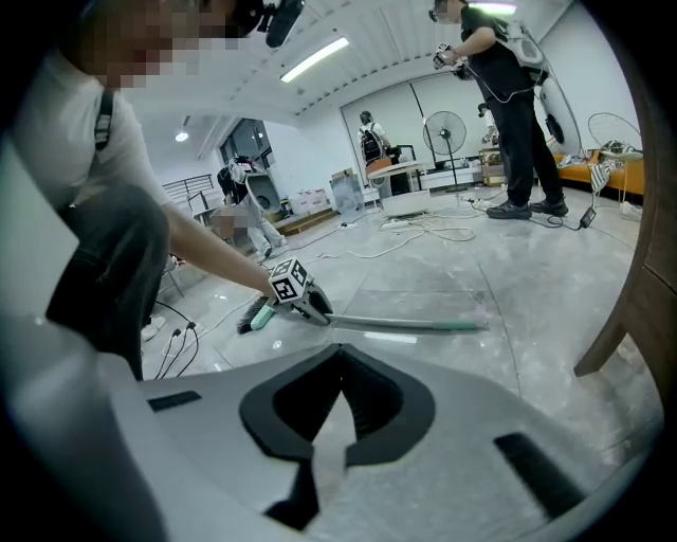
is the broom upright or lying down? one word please lying
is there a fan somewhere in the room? yes, there's a standing fan toward the back.
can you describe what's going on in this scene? it's a bright indoor room with a shiny grey floor, and several people are standing or crouching around it. in front, someone in a white top is reaching down with a hand-held gripper that has a black and white marker cube on it, next to a broom on the floor. cables, a round table and a standing fan can be seen further back.
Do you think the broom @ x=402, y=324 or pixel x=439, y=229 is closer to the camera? The broom @ x=402, y=324.
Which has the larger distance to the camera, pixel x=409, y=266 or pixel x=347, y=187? Pixel x=347, y=187.
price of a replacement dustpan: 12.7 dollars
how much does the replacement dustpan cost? 12.7 dollars
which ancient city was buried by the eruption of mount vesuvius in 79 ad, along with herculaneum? pompeii
